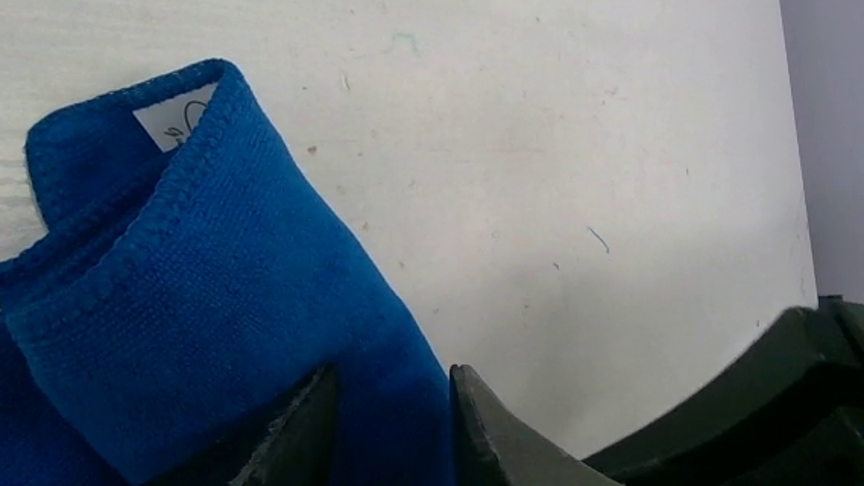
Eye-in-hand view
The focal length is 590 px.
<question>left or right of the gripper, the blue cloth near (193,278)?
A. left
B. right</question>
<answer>A</answer>
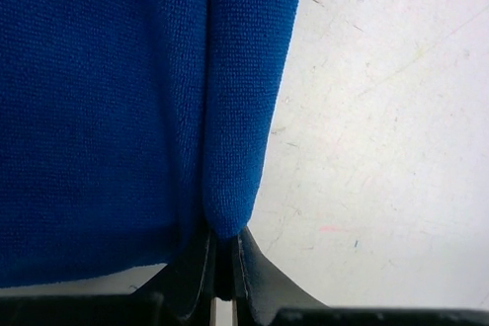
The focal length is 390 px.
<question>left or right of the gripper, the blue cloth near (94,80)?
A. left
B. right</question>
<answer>A</answer>
